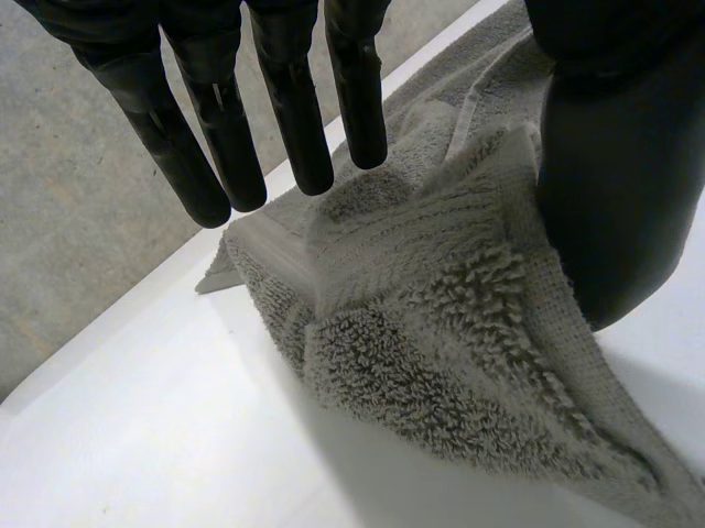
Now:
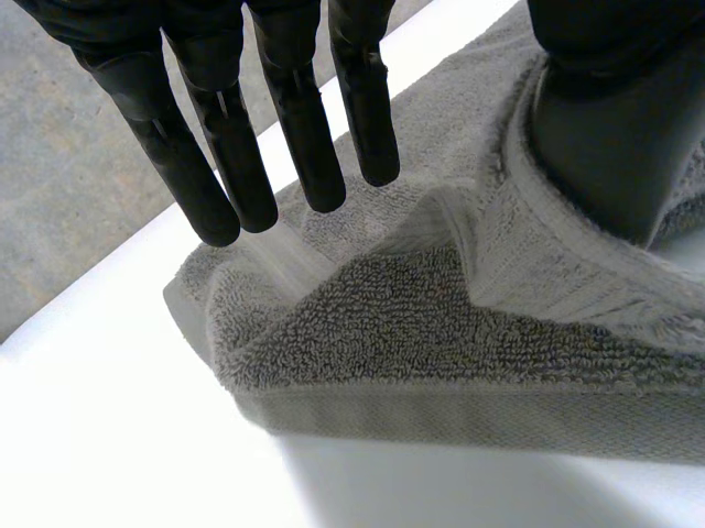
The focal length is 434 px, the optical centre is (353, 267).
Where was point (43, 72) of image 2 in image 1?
[45, 126]
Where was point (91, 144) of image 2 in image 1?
[94, 194]
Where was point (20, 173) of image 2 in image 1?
[24, 226]
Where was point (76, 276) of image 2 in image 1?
[81, 327]
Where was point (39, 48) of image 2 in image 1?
[41, 104]
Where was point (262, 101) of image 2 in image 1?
[269, 141]
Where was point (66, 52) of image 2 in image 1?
[68, 104]
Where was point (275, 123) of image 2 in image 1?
[283, 163]
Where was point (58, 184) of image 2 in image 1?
[62, 235]
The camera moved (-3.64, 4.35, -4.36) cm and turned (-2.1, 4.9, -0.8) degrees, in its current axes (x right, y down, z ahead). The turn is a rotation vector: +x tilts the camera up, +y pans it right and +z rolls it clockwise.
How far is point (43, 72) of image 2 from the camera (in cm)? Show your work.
In image 1: (45, 126)
Lens distortion: small
With the camera's turn undone = (45, 126) rotated by (2.1, -4.9, 0.8) degrees = (-17, 93)
Shift in x = -17 - 43 = -60 px
Pixels from centre = -17 - 353 = -370 px
Depth = (focal length * move right - pixels from centre * move ahead) / shift = (434 * (-3.64) - (-370) * (-4.36)) / (-60) = (-1579.76 - 1613.2) / (-60) = -3192.96 / (-60) = 53.2 cm
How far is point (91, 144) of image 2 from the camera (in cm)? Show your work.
In image 1: (94, 194)
Lens distortion: small
With the camera's turn undone = (94, 194) rotated by (2.1, -4.9, 0.8) degrees = (40, 169)
Shift in x = 40 - 91 = -51 px
Pixels from centre = 40 - 353 = -313 px
Depth = (focal length * move right - pixels from centre * move ahead) / shift = (434 * (-3.64) - (-313) * (-4.36)) / (-51) = (-1579.76 - 1364.68) / (-51) = -2944.44 / (-51) = 57.7 cm
